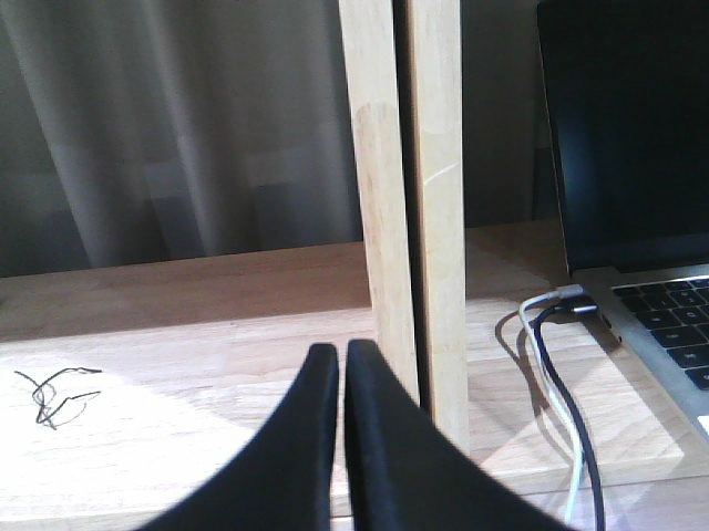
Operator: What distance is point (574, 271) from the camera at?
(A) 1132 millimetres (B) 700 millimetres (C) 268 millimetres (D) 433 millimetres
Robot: (D) 433 millimetres
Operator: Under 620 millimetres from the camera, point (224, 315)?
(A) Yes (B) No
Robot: (A) Yes
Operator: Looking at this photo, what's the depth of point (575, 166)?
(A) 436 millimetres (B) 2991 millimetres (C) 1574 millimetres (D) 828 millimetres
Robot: (A) 436 millimetres
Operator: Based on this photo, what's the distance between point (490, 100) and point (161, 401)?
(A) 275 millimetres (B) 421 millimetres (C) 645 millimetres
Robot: (B) 421 millimetres
